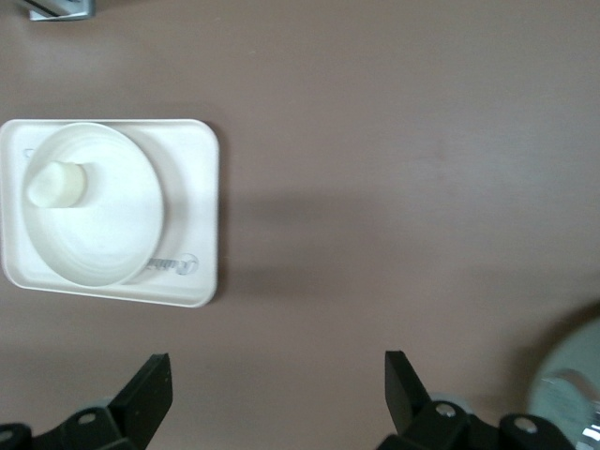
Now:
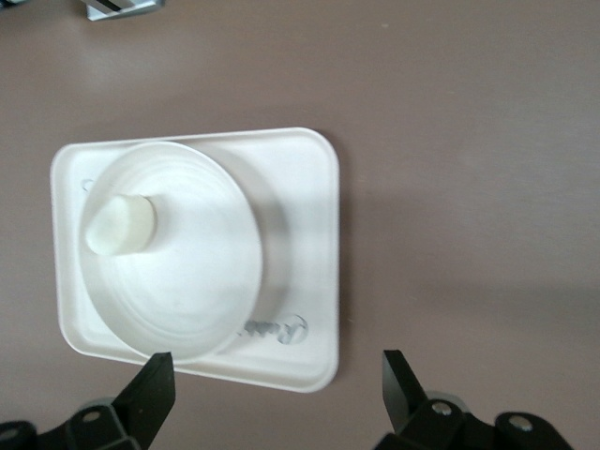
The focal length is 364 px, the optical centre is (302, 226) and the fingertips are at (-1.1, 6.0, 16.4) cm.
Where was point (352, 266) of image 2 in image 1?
[229, 218]
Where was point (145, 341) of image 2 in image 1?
[76, 275]
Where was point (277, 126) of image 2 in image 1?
[177, 117]
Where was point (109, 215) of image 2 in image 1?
[47, 176]
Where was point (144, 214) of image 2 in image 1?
[77, 177]
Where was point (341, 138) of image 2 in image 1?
[223, 128]
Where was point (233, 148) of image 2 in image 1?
[146, 131]
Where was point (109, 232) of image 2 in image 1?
[47, 190]
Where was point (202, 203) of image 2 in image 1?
[123, 171]
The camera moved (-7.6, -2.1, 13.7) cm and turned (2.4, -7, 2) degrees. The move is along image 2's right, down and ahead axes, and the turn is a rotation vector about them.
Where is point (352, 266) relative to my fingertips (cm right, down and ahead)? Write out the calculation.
Same point in image 1: (229, 218)
Lens distortion: small
With the camera's turn undone = (229, 218) rotated by (-2.4, 7, -2) degrees = (274, 235)
Shift in x = 274 − 352 = -78 px
Pixels from centre = 274 − 302 = -28 px
Depth = (focal length × move right − pixels from centre × move ahead) ÷ shift = (364 × (-7.6) − (-28) × 13.7) ÷ (-78) = (-2766.4 − (-383.6)) ÷ (-78) = -2382.8 ÷ (-78) = 30.5 cm
Right of the camera = (x − centre x) × depth ÷ focal length = (352 − 302) × 30.5 ÷ 364 = 4.2 cm
Down from the camera = (y − centre y) × depth ÷ focal length = (266 − 226) × 30.5 ÷ 364 = 3.4 cm
From the fingertips = (right, down, depth) − fingertips = (4.2, 3.4, 30.5) − (-1.1, 6.0, 16.4) = (5.3, -2.6, 14.1) cm
Would the fingertips close on that exact spot? no
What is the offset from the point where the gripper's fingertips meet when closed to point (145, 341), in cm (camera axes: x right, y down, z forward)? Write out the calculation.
Same point in image 1: (76, 275)
Lens distortion: small
With the camera's turn undone = (76, 275) rotated by (-2.4, 7, -2) degrees = (134, 294)
Shift in y = 294 − 341 = -47 px
Pixels from centre = 294 − 226 = 68 px
Depth = (focal length × move down − pixels from centre × move ahead) ÷ shift = (364 × (-2.1) − 68 × 13.7) ÷ (-47) = (-764.4 − 931.6) ÷ (-47) = -1696 ÷ (-47) = 36.1 cm
Right of the camera ≈ -15.7 cm
Down from the camera ≈ 11.6 cm
From the fingertips = (right, down, depth) − fingertips = (-15.7, 11.6, 36.1) − (-1.1, 6.0, 16.4) = (-14.6, 5.6, 19.7) cm
Would the fingertips close on that exact spot? no
